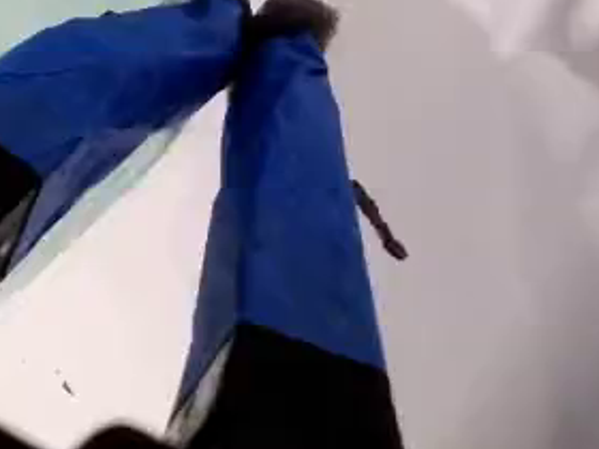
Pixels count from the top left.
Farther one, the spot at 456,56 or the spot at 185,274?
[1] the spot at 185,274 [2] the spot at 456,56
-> 1
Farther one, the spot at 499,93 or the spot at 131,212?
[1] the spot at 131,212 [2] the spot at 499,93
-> 1
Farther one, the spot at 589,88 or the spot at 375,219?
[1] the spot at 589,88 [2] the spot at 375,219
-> 2
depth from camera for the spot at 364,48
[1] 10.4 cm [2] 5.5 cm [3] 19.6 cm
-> 3
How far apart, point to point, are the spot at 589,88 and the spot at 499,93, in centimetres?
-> 1.6 cm
